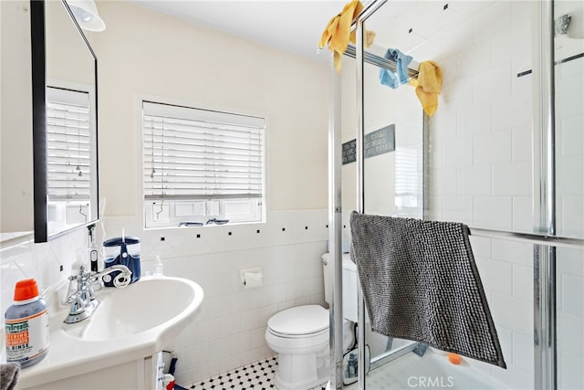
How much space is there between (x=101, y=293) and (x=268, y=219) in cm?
106

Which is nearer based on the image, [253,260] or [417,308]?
[417,308]

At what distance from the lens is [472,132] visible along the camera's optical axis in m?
1.20

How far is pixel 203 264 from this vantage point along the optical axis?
163 cm

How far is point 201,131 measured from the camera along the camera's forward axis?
1.72 m

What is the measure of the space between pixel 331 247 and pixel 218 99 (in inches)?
50.0

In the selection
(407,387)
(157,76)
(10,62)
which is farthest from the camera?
(157,76)

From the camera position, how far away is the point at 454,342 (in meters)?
0.64

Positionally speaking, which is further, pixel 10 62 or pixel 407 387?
pixel 407 387

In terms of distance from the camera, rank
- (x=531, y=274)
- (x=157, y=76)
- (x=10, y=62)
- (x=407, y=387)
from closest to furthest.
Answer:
1. (x=10, y=62)
2. (x=531, y=274)
3. (x=407, y=387)
4. (x=157, y=76)

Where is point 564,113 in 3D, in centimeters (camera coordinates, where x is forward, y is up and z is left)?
(90, 29, -99)

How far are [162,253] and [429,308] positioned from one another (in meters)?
1.43

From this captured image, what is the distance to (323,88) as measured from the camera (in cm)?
213

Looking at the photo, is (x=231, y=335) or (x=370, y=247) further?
(x=231, y=335)

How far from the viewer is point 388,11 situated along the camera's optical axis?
117 centimetres

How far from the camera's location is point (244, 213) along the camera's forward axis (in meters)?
1.90

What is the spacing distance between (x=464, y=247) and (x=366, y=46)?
2.97ft

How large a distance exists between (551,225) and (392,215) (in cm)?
55

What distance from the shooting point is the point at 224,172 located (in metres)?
1.81

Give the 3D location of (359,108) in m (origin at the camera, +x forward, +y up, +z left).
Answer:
(1.10, 0.38, -0.30)

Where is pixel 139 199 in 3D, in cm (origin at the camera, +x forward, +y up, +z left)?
(148, -3, 91)

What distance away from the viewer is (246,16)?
157 centimetres

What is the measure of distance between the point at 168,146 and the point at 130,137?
21 cm
